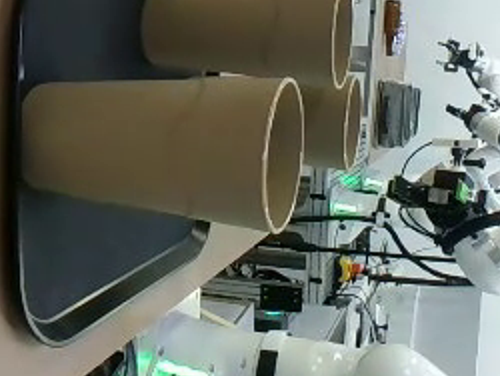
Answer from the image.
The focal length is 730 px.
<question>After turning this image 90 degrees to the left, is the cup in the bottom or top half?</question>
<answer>top</answer>
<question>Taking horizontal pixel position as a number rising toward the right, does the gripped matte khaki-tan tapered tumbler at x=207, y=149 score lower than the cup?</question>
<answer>yes</answer>
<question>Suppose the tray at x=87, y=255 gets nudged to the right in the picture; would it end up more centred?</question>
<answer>yes</answer>
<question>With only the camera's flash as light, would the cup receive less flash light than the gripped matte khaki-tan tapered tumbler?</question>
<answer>yes</answer>
